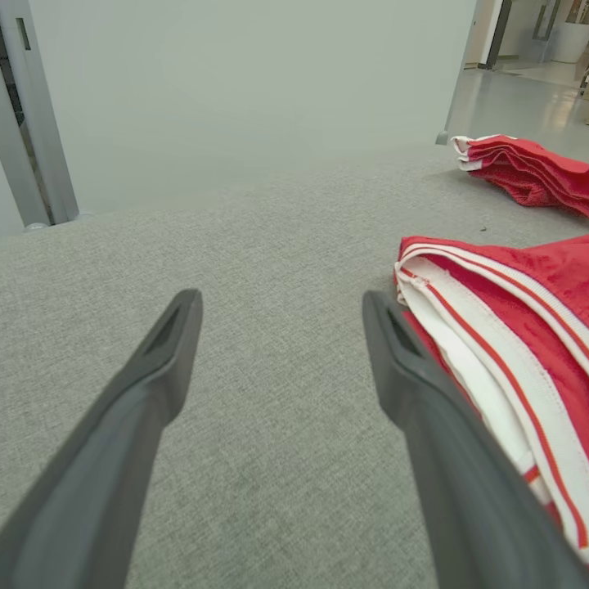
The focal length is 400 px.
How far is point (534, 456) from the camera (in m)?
0.156
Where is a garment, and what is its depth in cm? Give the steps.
Pixel: (544, 178)
Endpoints: (543, 205), (558, 155)
Size in pixels = sqrt((558 - 543)**2 + (205 - 155)**2) = 52 px
Actual size ~ 4.7 cm
Distance from the camera = focal length * actual size / size in pixels = 400 * 4.7 / 52 = 36.2 cm
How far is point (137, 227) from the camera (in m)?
0.307
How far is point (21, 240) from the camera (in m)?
0.288
